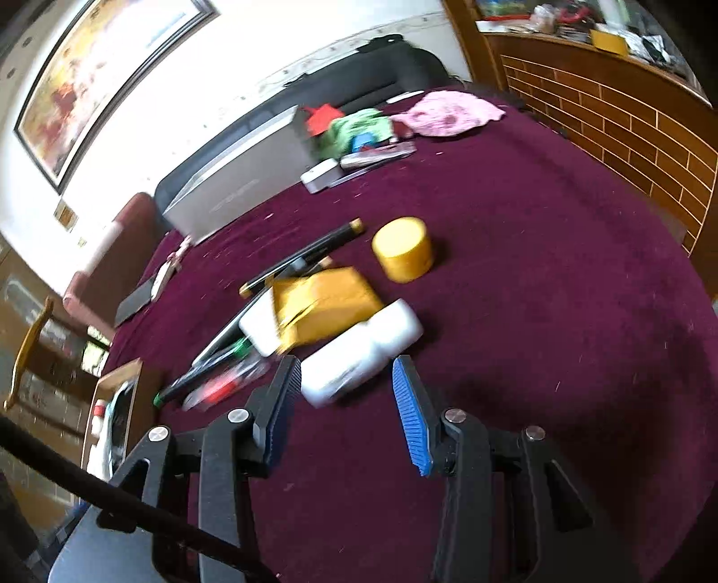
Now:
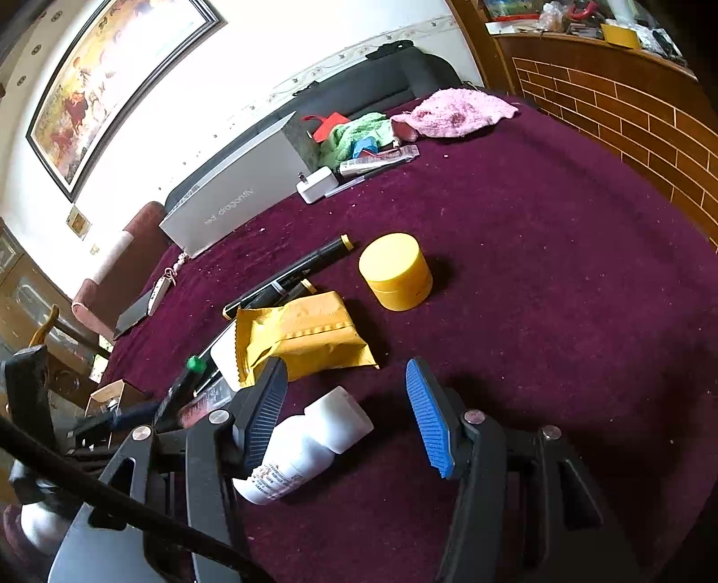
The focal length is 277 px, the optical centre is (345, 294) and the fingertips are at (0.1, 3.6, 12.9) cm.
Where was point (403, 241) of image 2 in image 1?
[412, 223]
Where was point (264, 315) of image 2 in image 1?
[295, 284]
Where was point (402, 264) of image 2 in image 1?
[412, 241]
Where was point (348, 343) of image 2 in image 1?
[368, 306]
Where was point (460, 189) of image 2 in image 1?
[454, 182]
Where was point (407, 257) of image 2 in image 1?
[416, 235]
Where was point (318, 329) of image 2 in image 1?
[343, 297]
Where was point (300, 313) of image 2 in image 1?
[326, 283]
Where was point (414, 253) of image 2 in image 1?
[422, 233]
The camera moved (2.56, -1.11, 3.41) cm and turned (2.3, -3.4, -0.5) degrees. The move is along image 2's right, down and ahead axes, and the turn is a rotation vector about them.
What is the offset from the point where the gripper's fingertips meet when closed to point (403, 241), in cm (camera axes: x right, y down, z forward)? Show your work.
Same point in image 1: (412, 223)
Lens distortion: too large to triangulate
Depth by eye ≈ 16.1 cm
Right of the camera ≈ 3.5 cm
Down from the camera ≈ -3.2 cm
From the fingertips = (right, down, depth) - fingertips = (3.5, -3.2, 16.1) - (0.1, 3.6, 12.9) = (3.4, -6.8, 3.2) cm
Between the fingers? no
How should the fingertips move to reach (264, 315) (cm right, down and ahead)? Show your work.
Same point in image 1: (295, 284)
Lens distortion: small
Corrected for the turn = (295, 284) rotated by (-2.3, 3.4, 0.5) degrees = (312, 295)
Parallax in x = 312 - 264 = 48 px
Pixels from centre = 312 - 345 = -33 px
Depth = (focal length · move right - pixels from centre · move ahead) / parallax = (277 · 2.56 - (-33) · 3.41) / 48 = (709.12 - (-112.53)) / 48 = 821.65 / 48 = 17.1 cm
Right of the camera = (x - centre x) · depth / focal length = (264 - 345) · 17.1 / 277 = -5.0 cm
Down from the camera = (y - centre y) · depth / focal length = (315 - 294) · 17.1 / 277 = 1.3 cm
From the fingertips = (right, down, depth) - fingertips = (-5.0, 1.3, 17.1) - (0.1, 3.6, 12.9) = (-5.1, -2.3, 4.2) cm
Between the fingers? no
